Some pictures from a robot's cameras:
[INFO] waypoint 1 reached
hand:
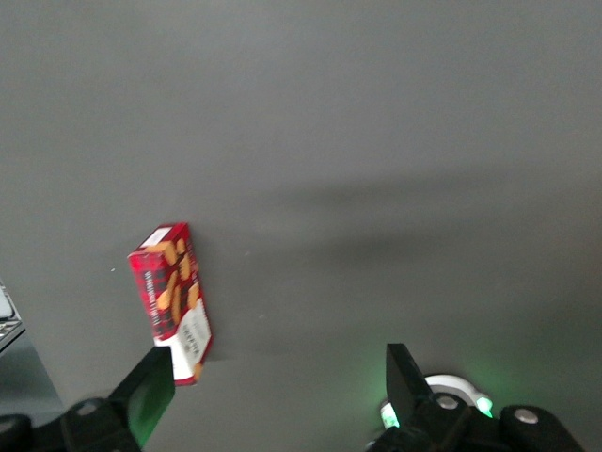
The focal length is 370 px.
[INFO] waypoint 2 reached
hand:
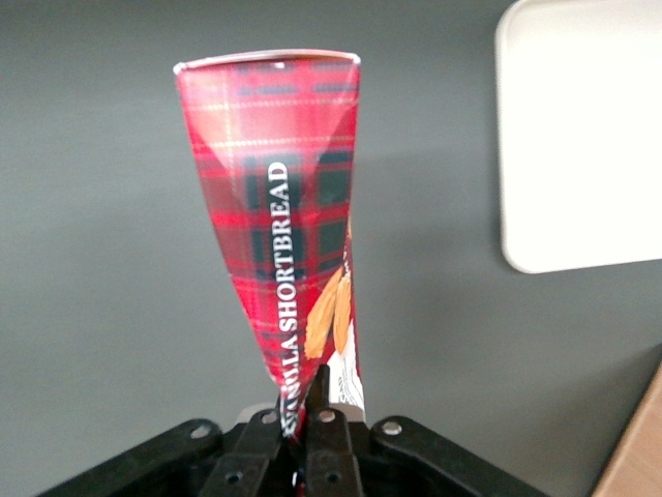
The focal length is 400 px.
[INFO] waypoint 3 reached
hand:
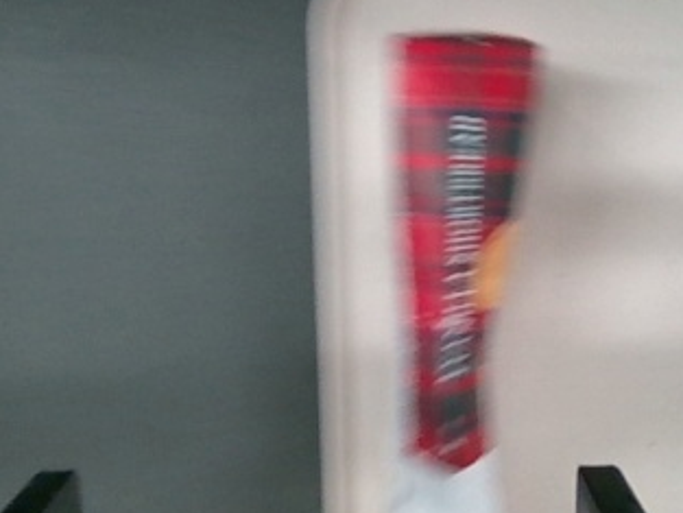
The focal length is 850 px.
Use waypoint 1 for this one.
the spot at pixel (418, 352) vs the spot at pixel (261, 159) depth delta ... 12 centimetres.
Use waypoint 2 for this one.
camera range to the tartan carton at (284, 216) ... 9 centimetres.
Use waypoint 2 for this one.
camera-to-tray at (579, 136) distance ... 40 centimetres.
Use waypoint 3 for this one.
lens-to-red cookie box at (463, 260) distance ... 30 centimetres.
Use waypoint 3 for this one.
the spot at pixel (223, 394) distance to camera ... 35 centimetres.
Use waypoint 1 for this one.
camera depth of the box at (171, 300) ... 48 centimetres.
